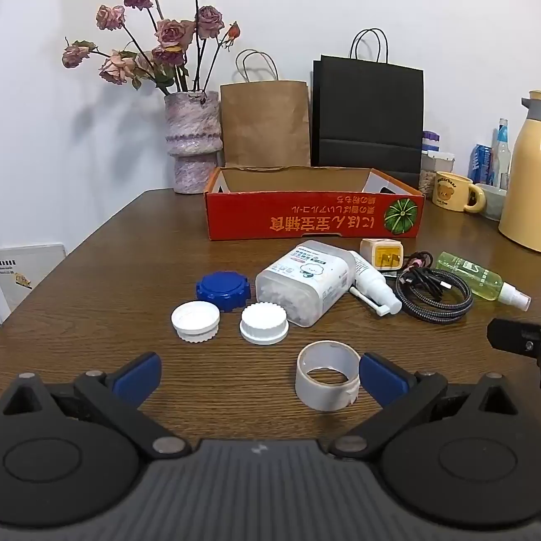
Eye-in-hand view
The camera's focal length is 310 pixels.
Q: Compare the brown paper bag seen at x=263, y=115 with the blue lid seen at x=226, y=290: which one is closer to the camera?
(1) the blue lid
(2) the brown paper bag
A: (1)
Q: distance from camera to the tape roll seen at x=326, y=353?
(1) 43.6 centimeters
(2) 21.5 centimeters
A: (2)
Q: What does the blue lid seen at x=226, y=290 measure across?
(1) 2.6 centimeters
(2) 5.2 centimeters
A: (2)
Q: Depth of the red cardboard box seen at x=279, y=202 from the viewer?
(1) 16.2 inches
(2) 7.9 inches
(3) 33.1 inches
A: (1)
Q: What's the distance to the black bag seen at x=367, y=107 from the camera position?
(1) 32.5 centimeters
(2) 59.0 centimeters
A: (2)
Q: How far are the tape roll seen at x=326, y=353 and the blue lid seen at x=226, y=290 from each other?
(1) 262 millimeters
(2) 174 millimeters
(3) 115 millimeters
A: (3)
